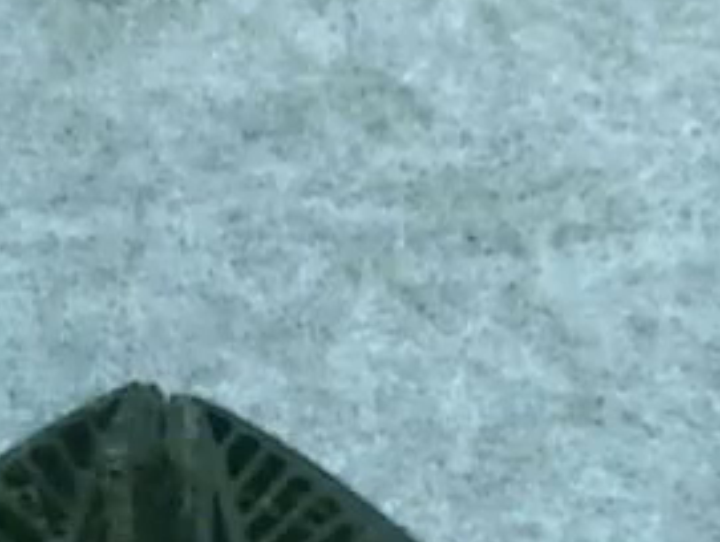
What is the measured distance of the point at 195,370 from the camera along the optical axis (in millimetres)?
144

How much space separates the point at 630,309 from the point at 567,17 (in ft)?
0.120

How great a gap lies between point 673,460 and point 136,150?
0.244 feet

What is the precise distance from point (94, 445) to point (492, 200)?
6.0cm

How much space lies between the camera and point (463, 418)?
147 millimetres

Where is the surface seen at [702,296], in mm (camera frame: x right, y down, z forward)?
(41, 3, 150)

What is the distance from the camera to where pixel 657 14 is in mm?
151

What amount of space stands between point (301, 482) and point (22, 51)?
0.221 ft

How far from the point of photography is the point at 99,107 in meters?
0.143

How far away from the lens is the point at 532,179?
14.9 cm

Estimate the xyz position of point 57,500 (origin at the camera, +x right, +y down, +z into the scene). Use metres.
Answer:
(-0.027, 0.020, 0.106)

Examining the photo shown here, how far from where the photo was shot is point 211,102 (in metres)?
0.145

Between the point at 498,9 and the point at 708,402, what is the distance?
0.054 m

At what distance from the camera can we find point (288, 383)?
0.145 meters

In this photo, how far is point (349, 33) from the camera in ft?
0.480

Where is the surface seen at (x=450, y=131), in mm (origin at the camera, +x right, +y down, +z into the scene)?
(11, -17, 148)

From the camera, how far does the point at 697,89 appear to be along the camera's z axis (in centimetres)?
15.1
